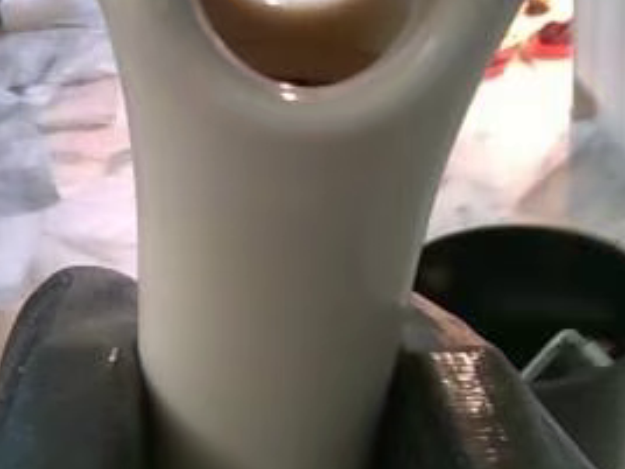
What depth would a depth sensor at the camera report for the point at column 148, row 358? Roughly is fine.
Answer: ~7 cm.
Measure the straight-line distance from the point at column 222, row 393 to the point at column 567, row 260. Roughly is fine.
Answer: ~108 cm.
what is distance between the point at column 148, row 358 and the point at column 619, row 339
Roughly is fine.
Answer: ~107 cm.
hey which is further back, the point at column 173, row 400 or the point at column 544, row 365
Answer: The point at column 544, row 365.
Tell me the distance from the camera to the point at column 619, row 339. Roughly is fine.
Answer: ~108 cm.
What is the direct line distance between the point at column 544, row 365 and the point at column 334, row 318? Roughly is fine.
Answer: ~108 cm.
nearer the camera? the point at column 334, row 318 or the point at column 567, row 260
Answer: The point at column 334, row 318.
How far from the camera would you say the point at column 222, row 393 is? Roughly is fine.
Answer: ~7 cm.
